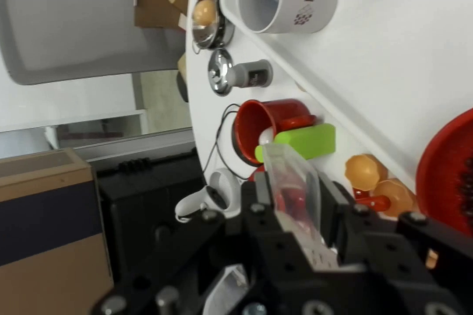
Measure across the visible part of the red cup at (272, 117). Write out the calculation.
Physical size: about 11.4 cm
Edges: (235, 145), (296, 100)
Apparent size = sqrt((296 - 235)^2 + (145 - 100)^2) = 76 px
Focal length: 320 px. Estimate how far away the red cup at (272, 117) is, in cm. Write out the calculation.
Distance from the camera = focal length * physical size / apparent size = 320 * 11.4 / 76 = 48.0 cm
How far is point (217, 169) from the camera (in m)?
0.698
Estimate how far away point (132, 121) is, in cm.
256.0
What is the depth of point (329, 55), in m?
0.425
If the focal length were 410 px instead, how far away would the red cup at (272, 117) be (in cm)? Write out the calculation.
Distance from the camera = focal length * physical size / apparent size = 410 * 11.4 / 76 = 61.5 cm
